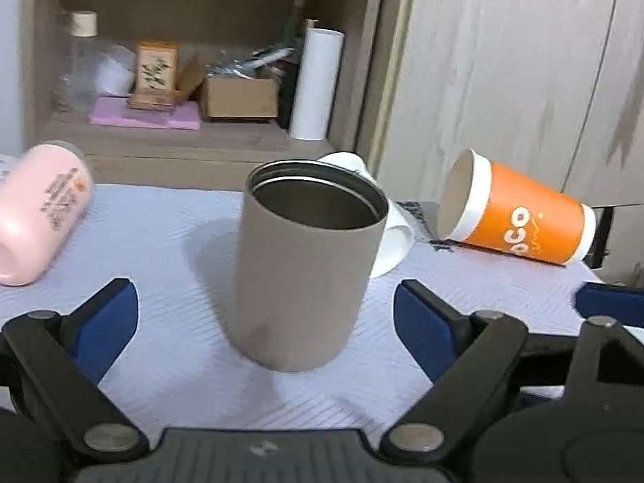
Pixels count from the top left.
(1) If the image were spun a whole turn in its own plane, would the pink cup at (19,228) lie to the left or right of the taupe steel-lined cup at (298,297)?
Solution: left
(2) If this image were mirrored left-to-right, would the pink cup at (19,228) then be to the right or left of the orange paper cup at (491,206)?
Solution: right
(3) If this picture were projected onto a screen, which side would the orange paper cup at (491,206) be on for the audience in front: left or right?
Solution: right
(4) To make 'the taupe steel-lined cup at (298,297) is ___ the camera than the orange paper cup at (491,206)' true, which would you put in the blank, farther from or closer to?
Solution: closer to
